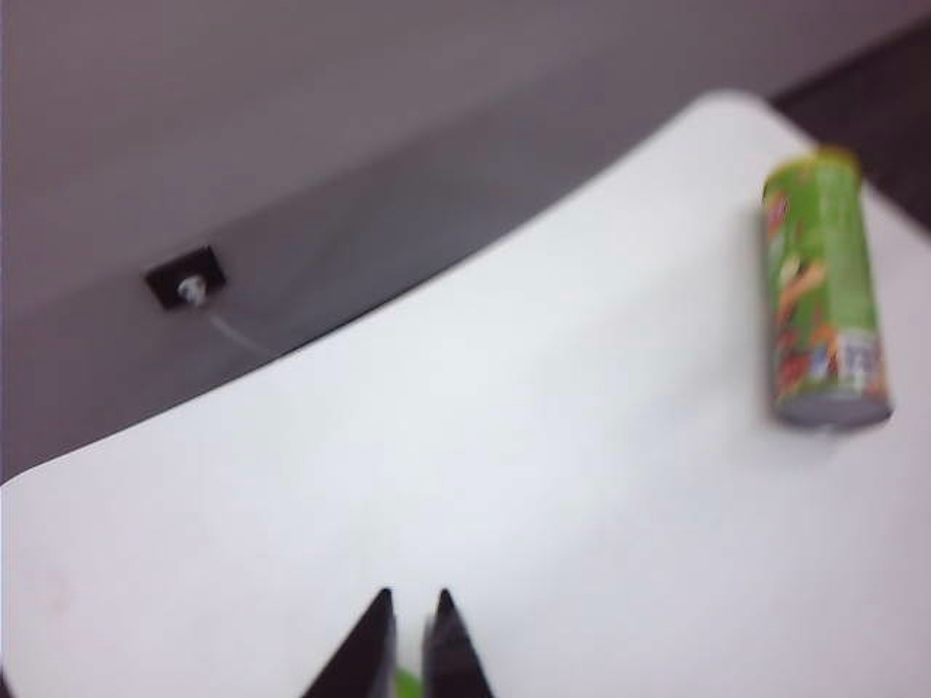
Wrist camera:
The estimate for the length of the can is 0.206 m.
